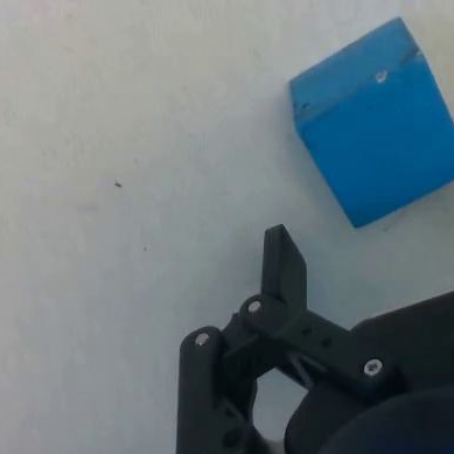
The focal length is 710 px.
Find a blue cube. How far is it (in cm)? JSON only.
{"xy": [381, 120], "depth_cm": 24.8}
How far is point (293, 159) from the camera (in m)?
0.31
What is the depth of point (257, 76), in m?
0.29
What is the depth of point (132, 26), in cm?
27.1
